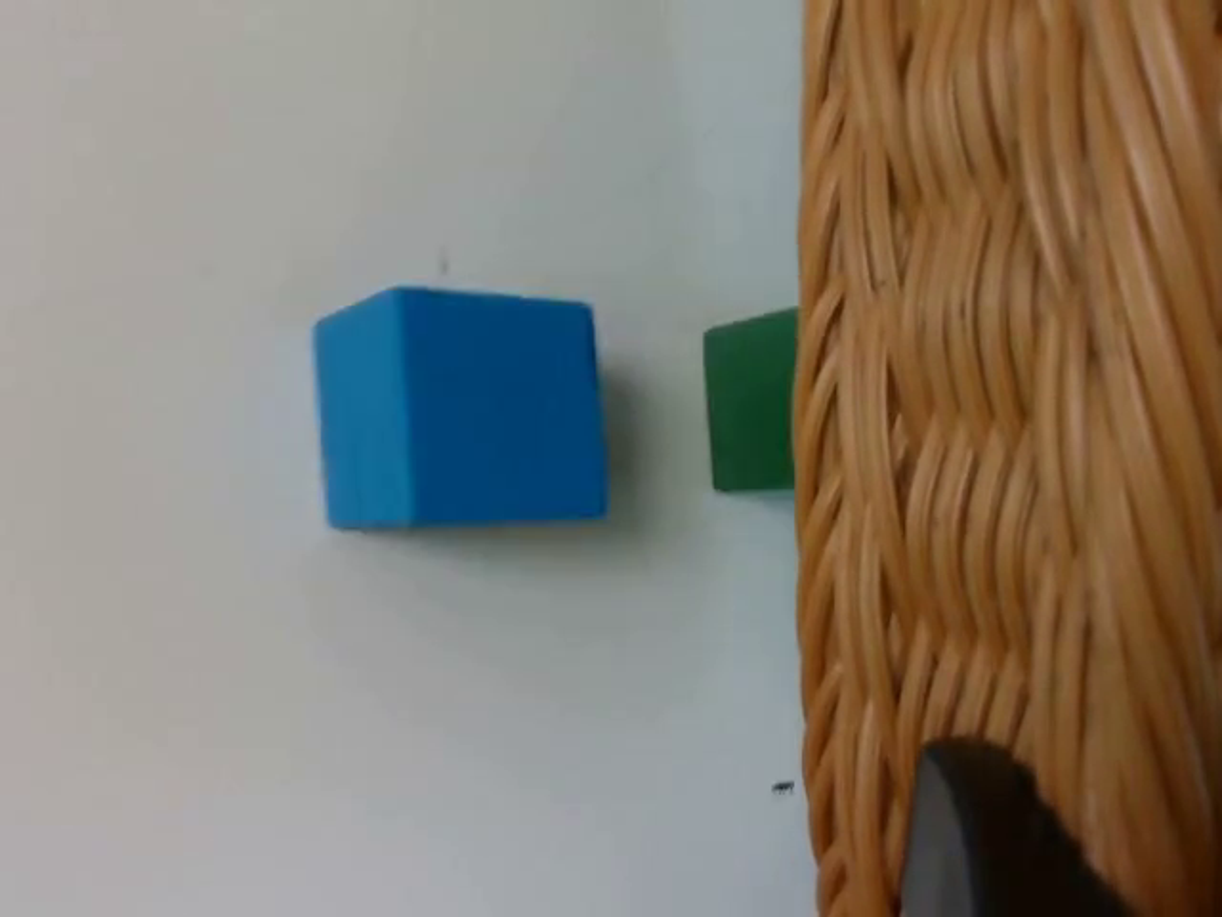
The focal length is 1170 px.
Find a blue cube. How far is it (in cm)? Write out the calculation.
Pixel: (461, 409)
Opposite edges: (319, 411), (598, 400)
Size in pixels = √((598 - 319)² + (411 - 400)²) = 279 px
Physical size ≈ 6.8 cm
Depth = focal length × physical size / size in pixels = 1170 × 6.8 / 279 = 28.5 cm
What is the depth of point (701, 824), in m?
0.343
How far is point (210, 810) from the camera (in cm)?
26.9
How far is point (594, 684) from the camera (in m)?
0.328
